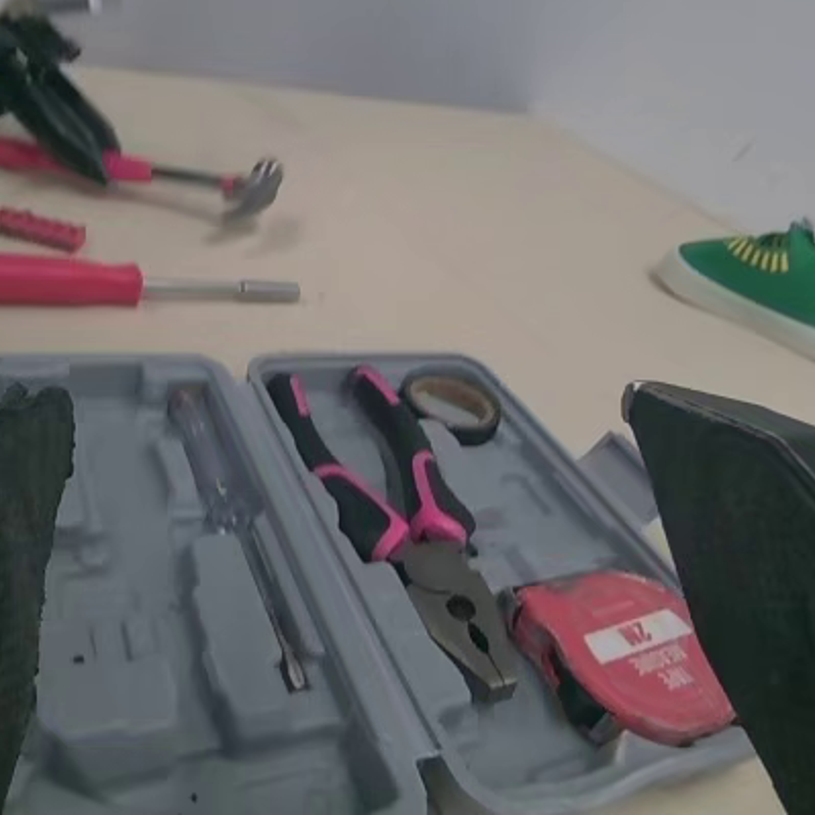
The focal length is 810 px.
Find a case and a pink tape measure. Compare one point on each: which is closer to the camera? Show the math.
Case: pixel (168, 711), depth ≈ 19.3 cm
Pink tape measure: pixel (609, 640), depth ≈ 23.7 cm
Comparison: 19.3 < 23.7
Closer: case
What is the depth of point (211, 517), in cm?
25.9
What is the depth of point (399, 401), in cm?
32.5
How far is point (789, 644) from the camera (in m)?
0.068
